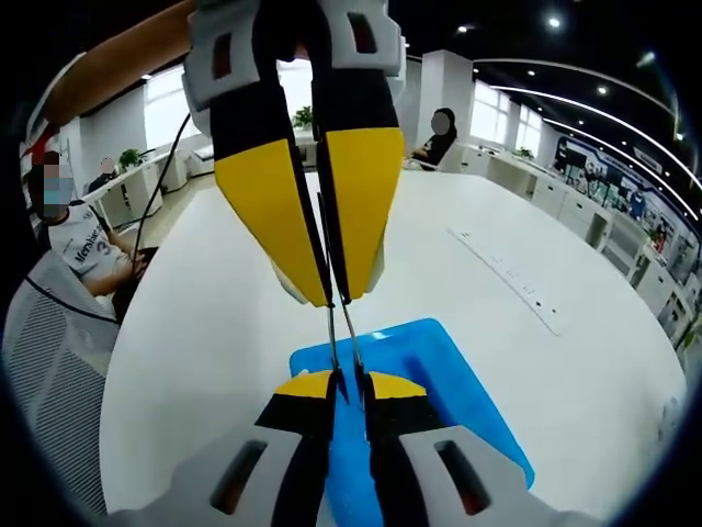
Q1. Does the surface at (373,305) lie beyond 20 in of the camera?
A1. No.

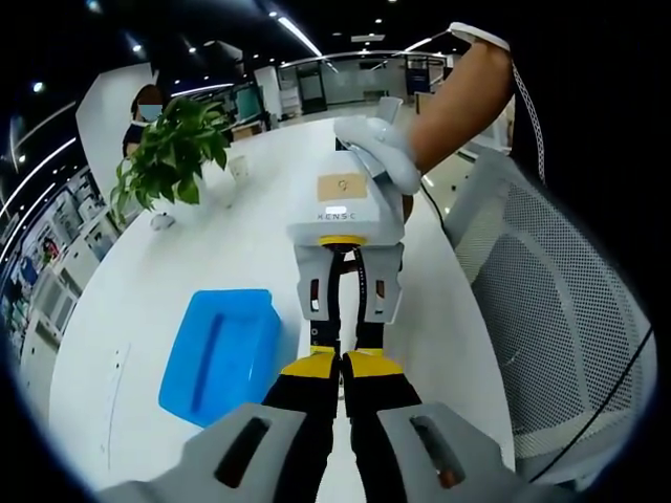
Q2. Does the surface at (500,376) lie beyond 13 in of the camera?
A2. No.

